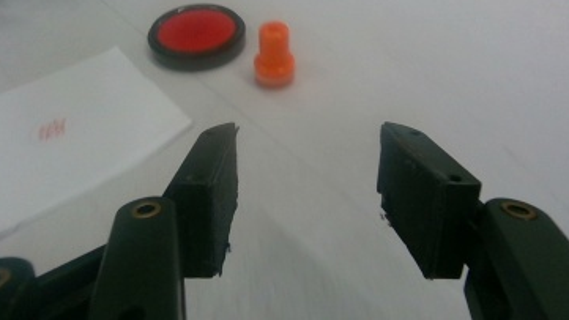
[INFO] the stamp camera depth: 21.3 cm
[INFO] the stamp longest dimension: 4.2 cm
[INFO] required jaw opening for the stamp: 2.2 cm
